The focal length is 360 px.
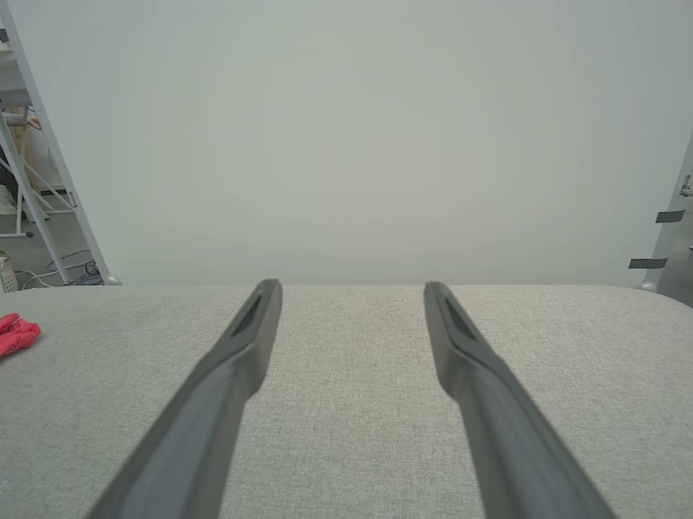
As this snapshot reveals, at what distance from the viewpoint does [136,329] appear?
0.42m

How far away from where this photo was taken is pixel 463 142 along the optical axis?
0.61 meters

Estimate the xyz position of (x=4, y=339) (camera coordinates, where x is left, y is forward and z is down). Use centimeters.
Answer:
(39.3, 38.6, 9.3)

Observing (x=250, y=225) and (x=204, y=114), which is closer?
(x=204, y=114)

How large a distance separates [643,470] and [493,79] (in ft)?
1.76

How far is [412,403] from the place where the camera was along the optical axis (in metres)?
0.30

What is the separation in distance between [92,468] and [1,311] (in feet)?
1.38

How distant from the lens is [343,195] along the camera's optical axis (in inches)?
26.69

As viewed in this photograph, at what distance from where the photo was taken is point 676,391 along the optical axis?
30.0 cm

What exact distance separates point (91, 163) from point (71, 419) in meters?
0.62

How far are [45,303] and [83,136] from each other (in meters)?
0.38

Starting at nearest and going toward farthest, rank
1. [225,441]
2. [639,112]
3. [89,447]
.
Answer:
[225,441], [89,447], [639,112]

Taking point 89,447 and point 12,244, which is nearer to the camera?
point 89,447

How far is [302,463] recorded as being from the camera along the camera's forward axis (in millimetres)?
256

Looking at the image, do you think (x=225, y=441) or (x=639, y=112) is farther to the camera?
(x=639, y=112)

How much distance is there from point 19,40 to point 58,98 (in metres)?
0.12

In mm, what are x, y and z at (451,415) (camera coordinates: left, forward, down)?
(-84, 286, 126)

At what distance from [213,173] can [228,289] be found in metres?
0.28

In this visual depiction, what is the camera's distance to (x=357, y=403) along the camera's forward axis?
302 millimetres

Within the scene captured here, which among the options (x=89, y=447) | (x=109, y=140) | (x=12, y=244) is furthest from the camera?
(x=12, y=244)

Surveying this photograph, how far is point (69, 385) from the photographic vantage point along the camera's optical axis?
1.111ft

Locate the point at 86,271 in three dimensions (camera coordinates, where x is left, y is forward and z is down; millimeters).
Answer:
(1119, 1478, 52)

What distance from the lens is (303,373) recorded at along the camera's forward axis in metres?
0.34
